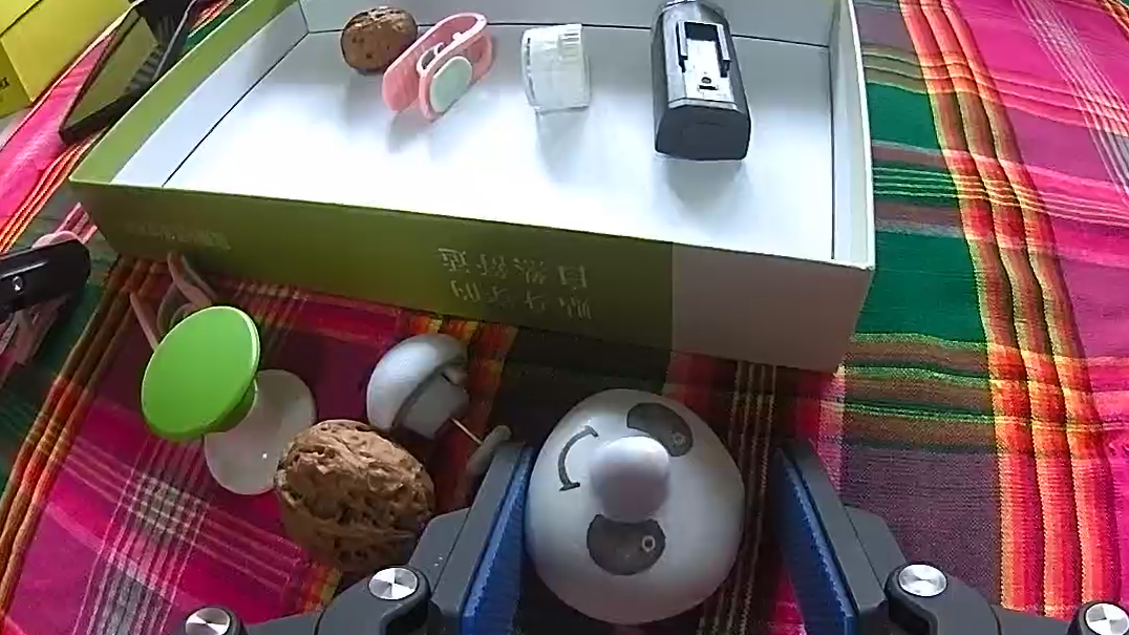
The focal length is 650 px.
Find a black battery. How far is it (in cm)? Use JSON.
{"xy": [699, 94], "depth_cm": 17.1}
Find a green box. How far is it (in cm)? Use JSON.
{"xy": [760, 318], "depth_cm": 12.7}
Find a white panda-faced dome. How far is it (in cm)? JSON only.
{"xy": [634, 512], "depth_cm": 9.9}
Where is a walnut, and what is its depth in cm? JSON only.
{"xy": [379, 37], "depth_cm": 20.9}
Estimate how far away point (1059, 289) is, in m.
0.151
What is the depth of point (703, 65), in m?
0.179
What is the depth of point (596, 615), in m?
0.100
